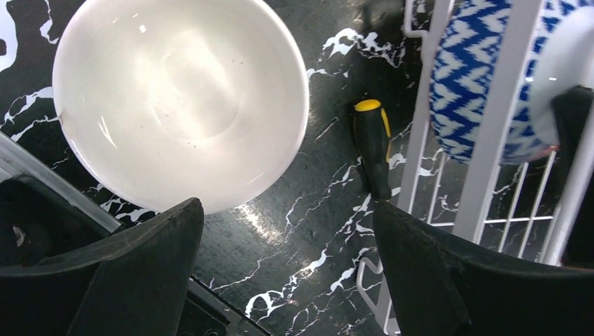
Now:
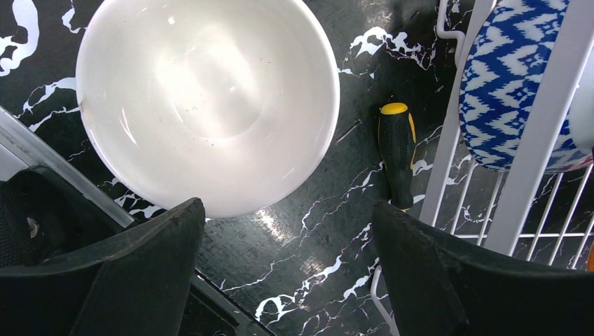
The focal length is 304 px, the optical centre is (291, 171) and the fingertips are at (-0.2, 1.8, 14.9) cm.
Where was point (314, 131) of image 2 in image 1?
[290, 127]
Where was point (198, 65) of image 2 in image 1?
[174, 70]
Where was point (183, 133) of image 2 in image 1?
[164, 136]
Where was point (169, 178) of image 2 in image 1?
[153, 181]
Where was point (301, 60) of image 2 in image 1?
[273, 61]
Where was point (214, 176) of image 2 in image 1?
[197, 177]
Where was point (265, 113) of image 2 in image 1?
[242, 112]
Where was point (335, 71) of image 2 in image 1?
[305, 71]
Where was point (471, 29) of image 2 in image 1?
[435, 27]
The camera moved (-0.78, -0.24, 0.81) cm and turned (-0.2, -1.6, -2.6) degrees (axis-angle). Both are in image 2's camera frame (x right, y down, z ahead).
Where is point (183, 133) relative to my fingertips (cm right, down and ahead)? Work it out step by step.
In image 1: (164, 136)
Lens distortion: small
Without the rotation = (164, 136) rotated by (0.2, 1.6, 2.6) degrees = (176, 130)
Parallax in x = 176 - 183 = -7 px, too small to triangulate
Depth by eye ≈ 18.7 cm
Right of the camera = (x - centre x) · depth / focal length = (183 - 291) · 18.7 / 304 = -6.6 cm
Down from the camera = (y - centre y) · depth / focal length = (133 - 171) · 18.7 / 304 = -2.3 cm
From the fingertips = (right, down, depth) - fingertips = (-6.6, -2.3, 18.7) - (-0.2, 1.8, 14.9) = (-6.4, -4.1, 3.8) cm
If I closed now, would that point be between the fingertips? no
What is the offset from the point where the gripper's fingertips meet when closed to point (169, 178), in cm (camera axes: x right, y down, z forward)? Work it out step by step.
In image 1: (153, 181)
Lens distortion: small
Without the rotation = (153, 181) rotated by (0.2, 1.6, 2.6) degrees = (163, 174)
Parallax in x = 163 - 169 = -6 px, too small to triangulate
Depth by eye ≈ 15.5 cm
Right of the camera = (x - centre x) · depth / focal length = (169 - 291) · 15.5 / 304 = -6.2 cm
Down from the camera = (y - centre y) · depth / focal length = (178 - 171) · 15.5 / 304 = 0.4 cm
From the fingertips = (right, down, depth) - fingertips = (-6.2, 0.4, 15.5) - (-0.2, 1.8, 14.9) = (-6.0, -1.4, 0.6) cm
If I closed now, would that point be between the fingertips? no
